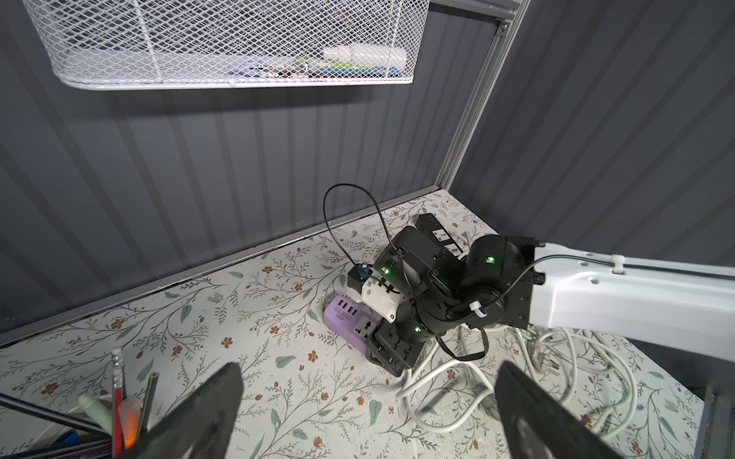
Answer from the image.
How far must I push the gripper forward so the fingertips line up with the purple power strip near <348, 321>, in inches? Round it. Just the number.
11
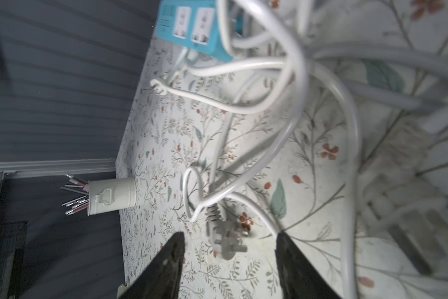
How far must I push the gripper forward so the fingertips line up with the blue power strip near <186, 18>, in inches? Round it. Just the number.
8
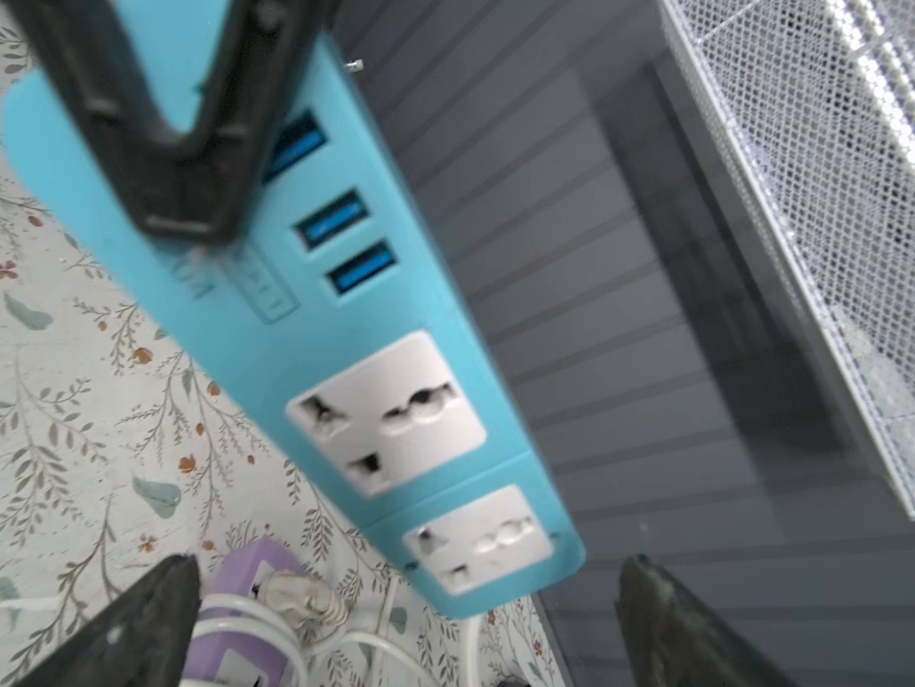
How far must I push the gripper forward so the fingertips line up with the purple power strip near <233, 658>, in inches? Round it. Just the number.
3
